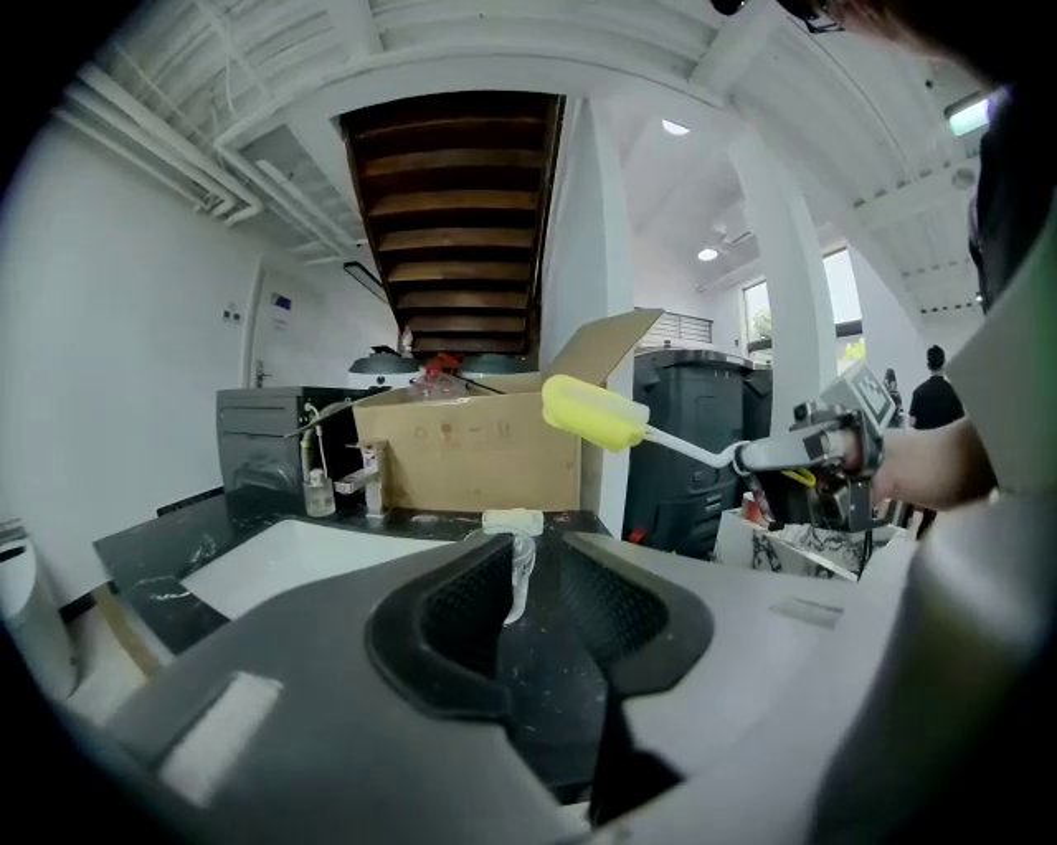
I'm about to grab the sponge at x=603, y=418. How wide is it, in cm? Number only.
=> 3.8
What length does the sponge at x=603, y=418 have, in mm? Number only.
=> 83
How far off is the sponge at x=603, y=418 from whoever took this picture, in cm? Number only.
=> 18.0
